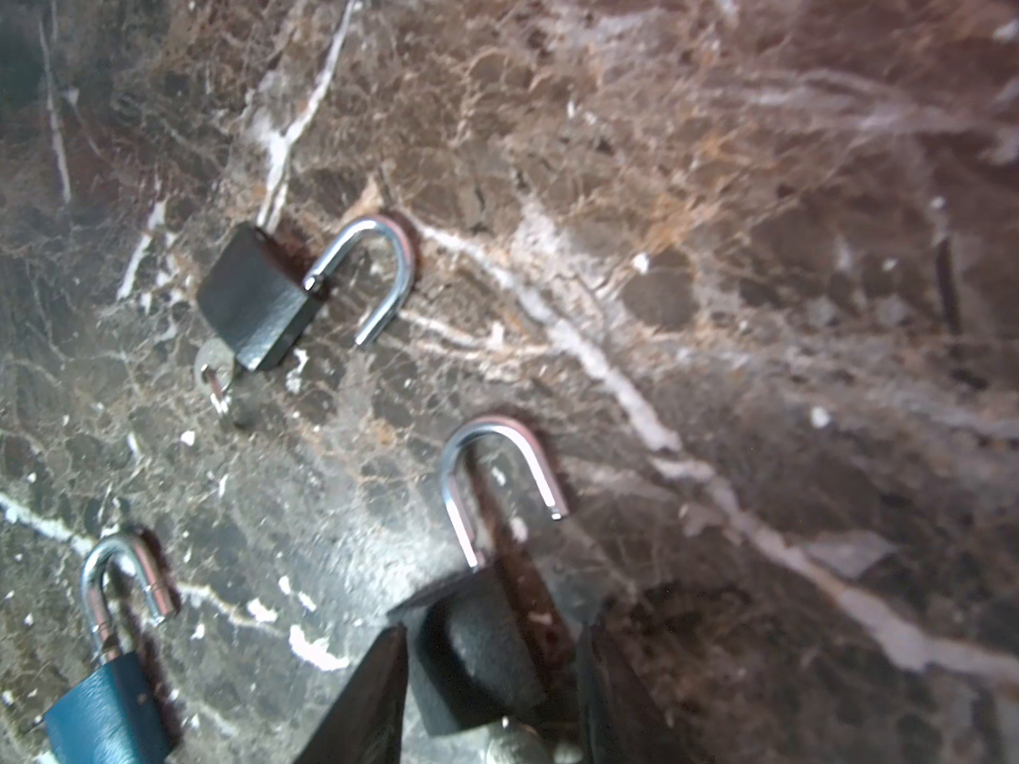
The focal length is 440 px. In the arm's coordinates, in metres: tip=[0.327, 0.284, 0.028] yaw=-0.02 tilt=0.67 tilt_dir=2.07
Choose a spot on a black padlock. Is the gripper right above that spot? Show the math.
Black padlock: pixel (478, 651)
Where the gripper would land: (485, 649)
Error right in the picture ≈ -0.002 m
Error up in the picture ≈ -0.001 m
Picture right, in the arm's axes = (cos(yaw), sin(yaw)) = (cos(-0.02), sin(-0.02)) = (1.000, -0.020)
Picture up, in the arm's axes = (-sin(yaw), cos(yaw)) = (0.020, 1.000)
Move = error right × picture right + error up × picture up = -0.002 × (1.000, -0.020) + (-0.001) × (0.020, 1.000) = (-0.002, -0.001) m
Target = tip + move = (0.327, 0.284) + (-0.002, -0.001) = (0.325, 0.283) m
Length of the move = √((-0.002)² + (-0.001)²) = 0.002 m
Lined up (within 0.02 m)? 0.002 < 0.02, so yes
